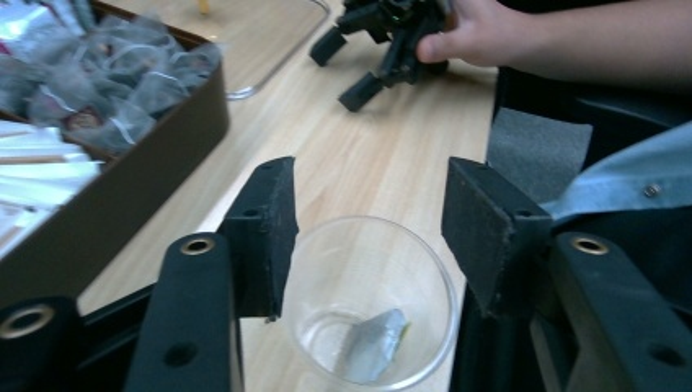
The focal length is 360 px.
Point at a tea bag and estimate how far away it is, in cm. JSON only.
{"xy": [374, 343], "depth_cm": 21.3}
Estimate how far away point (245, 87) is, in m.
0.35
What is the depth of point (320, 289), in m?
0.23
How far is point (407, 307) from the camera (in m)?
0.22
